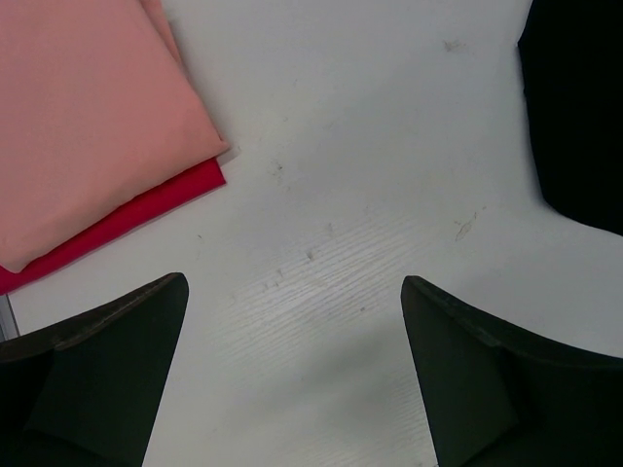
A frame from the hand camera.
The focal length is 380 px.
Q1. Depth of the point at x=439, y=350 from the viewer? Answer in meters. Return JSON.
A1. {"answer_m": 0.109}

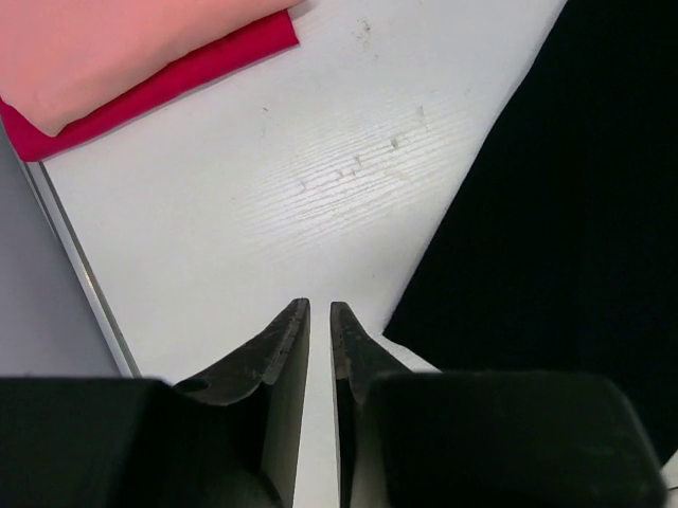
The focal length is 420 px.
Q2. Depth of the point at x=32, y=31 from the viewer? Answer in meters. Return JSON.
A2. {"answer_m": 0.286}

